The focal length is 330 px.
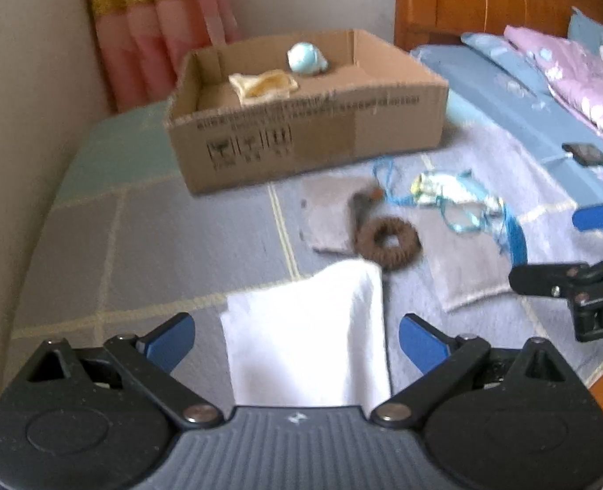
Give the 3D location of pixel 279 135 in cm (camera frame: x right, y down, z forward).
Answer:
(-1.8, -9.1, 26.1)

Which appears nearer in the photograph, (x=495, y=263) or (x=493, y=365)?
(x=493, y=365)

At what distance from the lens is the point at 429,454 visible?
4.7 cm

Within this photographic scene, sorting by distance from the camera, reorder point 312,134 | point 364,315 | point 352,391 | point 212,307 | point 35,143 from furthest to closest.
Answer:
1. point 35,143
2. point 312,134
3. point 212,307
4. point 364,315
5. point 352,391

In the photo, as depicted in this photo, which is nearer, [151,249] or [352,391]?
[352,391]

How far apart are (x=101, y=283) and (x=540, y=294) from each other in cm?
30.4

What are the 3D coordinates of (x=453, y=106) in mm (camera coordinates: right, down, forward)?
(210, -189, 388)

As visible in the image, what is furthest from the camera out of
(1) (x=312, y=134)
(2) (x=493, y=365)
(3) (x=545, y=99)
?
(3) (x=545, y=99)

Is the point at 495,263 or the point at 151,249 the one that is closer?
the point at 495,263

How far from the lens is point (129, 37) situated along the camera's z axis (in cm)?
53.2

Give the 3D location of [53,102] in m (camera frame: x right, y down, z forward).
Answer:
(-0.366, -0.210, 0.348)

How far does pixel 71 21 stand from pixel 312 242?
623 millimetres

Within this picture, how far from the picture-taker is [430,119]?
280 millimetres

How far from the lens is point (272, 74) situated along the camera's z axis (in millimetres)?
370

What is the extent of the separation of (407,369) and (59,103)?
0.553 meters

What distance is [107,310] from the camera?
0.212 metres

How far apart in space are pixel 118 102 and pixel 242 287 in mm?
653

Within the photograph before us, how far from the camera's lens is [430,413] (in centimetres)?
6.1

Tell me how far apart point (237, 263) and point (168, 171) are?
0.498 ft

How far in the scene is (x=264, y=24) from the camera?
94.9cm

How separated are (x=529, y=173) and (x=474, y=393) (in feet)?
1.063

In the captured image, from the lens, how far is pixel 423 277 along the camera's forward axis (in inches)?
8.62

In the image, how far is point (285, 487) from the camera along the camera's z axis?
0.137 ft
